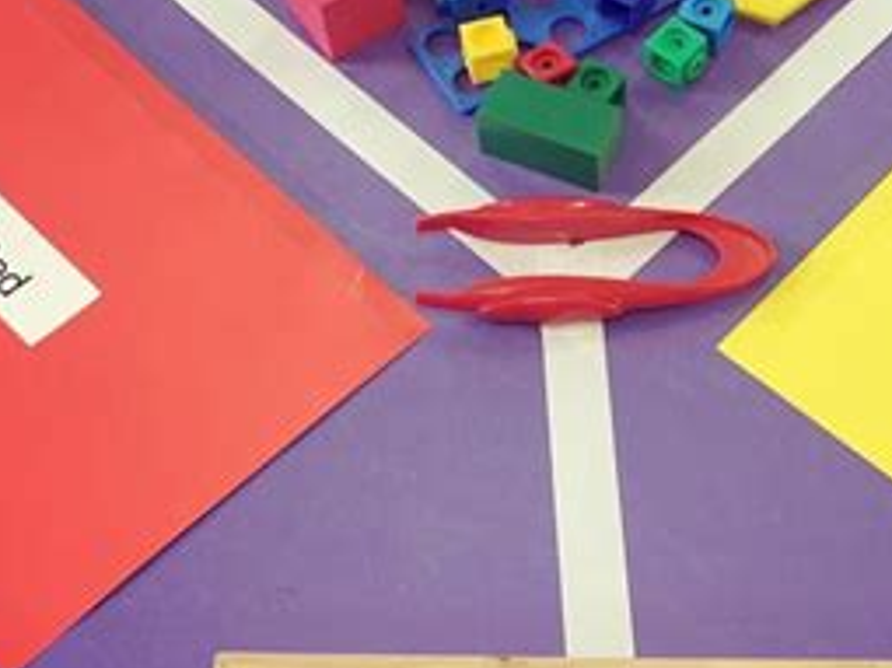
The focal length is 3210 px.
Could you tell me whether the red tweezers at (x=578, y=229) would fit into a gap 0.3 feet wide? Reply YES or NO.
YES
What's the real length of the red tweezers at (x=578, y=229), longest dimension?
around 0.5 feet
